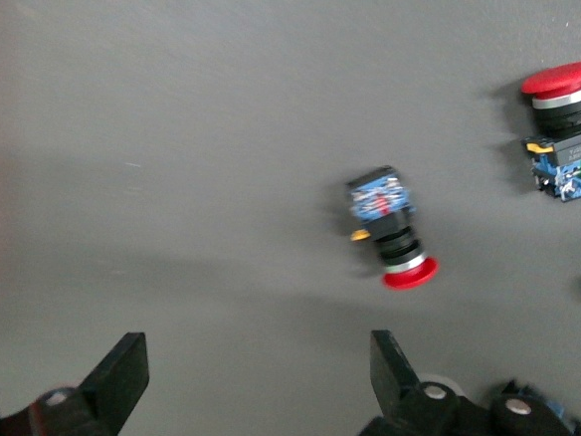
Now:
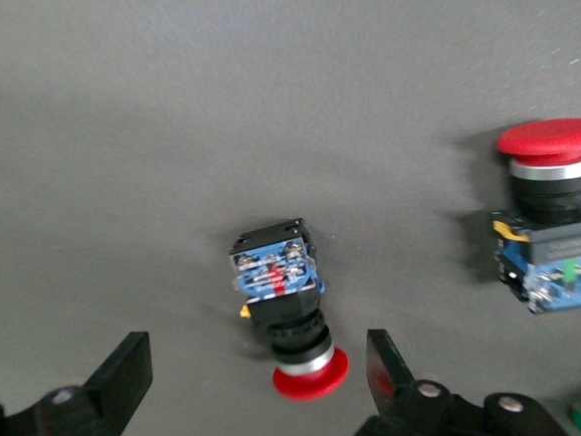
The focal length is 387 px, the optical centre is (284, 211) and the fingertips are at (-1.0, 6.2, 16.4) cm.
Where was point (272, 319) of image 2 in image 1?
[381, 233]
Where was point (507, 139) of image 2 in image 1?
[527, 84]
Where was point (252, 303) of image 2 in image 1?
[365, 224]
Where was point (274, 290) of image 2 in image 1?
[381, 211]
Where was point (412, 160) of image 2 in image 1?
[459, 112]
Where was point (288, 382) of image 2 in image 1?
[394, 279]
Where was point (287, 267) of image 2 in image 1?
[388, 194]
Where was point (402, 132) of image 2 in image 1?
[450, 93]
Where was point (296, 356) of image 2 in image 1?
[398, 259]
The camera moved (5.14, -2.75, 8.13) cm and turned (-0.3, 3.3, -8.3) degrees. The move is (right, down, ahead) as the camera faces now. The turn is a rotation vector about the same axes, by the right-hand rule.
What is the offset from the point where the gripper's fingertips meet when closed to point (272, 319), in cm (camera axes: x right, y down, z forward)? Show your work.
In image 1: (381, 233)
Lens distortion: small
Without the rotation = (381, 233) rotated by (0.3, -3.3, 8.3) degrees = (354, 243)
Shift in x = 354 - 272 = 82 px
Pixels from centre = 354 - 284 = 70 px
Depth = (focal length * move right - pixels from centre * move ahead) / shift = (387 * 5.14 - 70 * 8.13) / 82 = (1989.18 - 569.1) / 82 = 1420.08 / 82 = 17.3 cm
Right of the camera = (x - centre x) * depth / focal length = (272 - 284) * 17.3 / 387 = -0.5 cm
Down from the camera = (y - centre y) * depth / focal length = (319 - 211) * 17.3 / 387 = 4.8 cm
Offset = (right, down, depth) - fingertips = (-0.5, 4.8, 17.3) - (-1.0, 6.2, 16.4) = (0.5, -1.4, 0.9) cm
Between the fingers? maybe
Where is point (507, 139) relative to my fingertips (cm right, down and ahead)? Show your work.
In image 1: (527, 84)
Lens distortion: small
Without the rotation = (527, 84) rotated by (0.3, -3.3, 8.3) degrees = (513, 120)
Shift in y = 120 - 139 = -19 px
Pixels from centre = 120 - 211 = -91 px
Depth = (focal length * move down - pixels from centre * move ahead) / shift = (387 * (-2.75) - (-91) * 8.13) / (-19) = (-1064.25 - (-739.83)) / (-19) = -324.42 / (-19) = 17.1 cm
Right of the camera = (x - centre x) * depth / focal length = (507 - 284) * 17.1 / 387 = 9.9 cm
Down from the camera = (y - centre y) * depth / focal length = (139 - 211) * 17.1 / 387 = -3.2 cm
Offset = (right, down, depth) - fingertips = (9.9, -3.2, 17.1) - (-1.0, 6.2, 16.4) = (10.9, -9.4, 0.7) cm
Between the fingers? no
